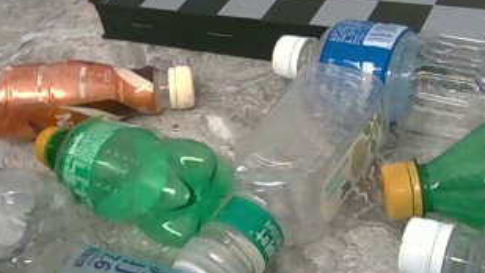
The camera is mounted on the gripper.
A gripper closing on the green bottle seen at [157, 184] needs an opening of about 57 millimetres.
Between the green bottle seen at [157, 184] and the white bottle cap seen at [426, 236], the one more in the foreground is the white bottle cap.
